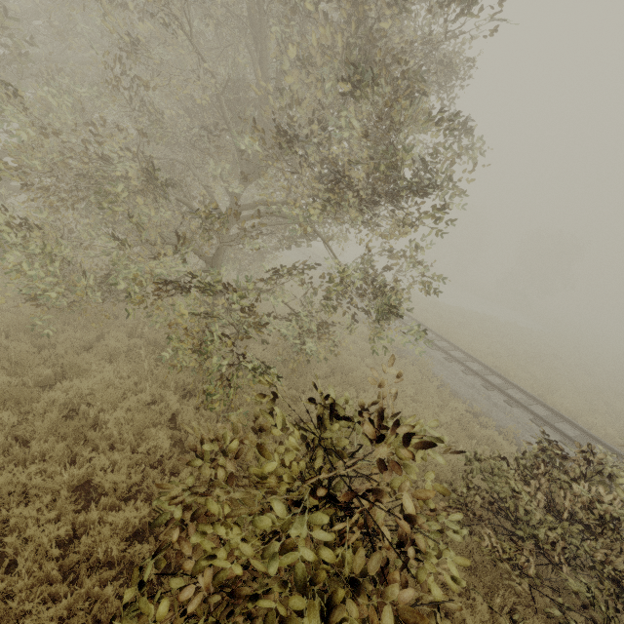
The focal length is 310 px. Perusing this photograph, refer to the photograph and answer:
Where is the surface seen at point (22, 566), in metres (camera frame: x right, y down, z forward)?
(-3.62, 3.19, 3.91)

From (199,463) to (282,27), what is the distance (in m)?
7.03

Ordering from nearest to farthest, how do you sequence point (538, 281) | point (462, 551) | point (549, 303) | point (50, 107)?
1. point (462, 551)
2. point (50, 107)
3. point (538, 281)
4. point (549, 303)

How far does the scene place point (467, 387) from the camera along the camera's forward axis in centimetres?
1236

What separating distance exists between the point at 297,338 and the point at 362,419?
407 centimetres

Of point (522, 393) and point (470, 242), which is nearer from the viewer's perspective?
point (522, 393)

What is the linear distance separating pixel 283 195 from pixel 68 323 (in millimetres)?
7645

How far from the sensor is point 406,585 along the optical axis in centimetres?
226

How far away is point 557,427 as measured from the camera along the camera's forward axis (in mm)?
10727

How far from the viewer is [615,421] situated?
584 inches

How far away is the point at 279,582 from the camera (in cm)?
232

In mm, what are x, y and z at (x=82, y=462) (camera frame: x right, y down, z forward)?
(-3806, 2497, 5172)

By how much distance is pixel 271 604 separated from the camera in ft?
6.93

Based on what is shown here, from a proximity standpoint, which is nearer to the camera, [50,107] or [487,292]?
[50,107]

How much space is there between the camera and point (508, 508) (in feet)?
19.6

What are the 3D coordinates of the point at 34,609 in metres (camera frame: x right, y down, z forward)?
(-2.90, 3.11, 3.26)

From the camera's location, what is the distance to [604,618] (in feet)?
14.5

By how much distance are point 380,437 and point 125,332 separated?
8374 mm

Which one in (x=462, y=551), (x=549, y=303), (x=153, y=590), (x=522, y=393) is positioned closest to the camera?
(x=153, y=590)

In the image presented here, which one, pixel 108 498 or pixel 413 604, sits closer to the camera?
pixel 413 604
